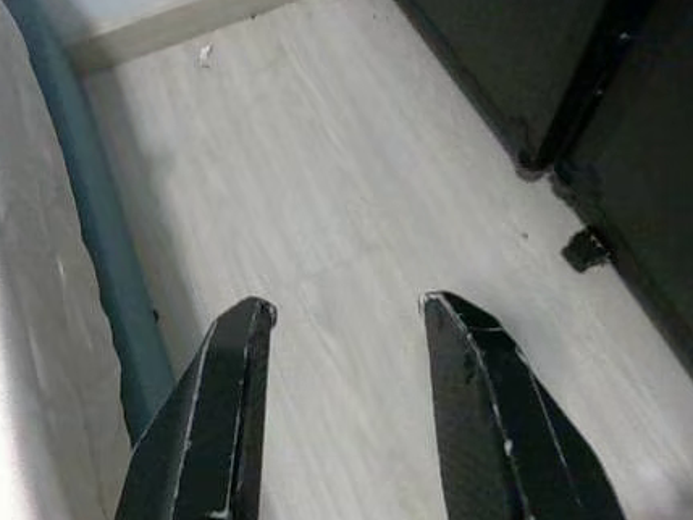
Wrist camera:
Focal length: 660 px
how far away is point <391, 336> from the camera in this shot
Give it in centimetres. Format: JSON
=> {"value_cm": 78.9}
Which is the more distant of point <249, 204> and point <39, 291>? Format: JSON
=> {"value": "point <249, 204>"}
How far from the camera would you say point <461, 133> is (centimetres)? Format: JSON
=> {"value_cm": 92.1}
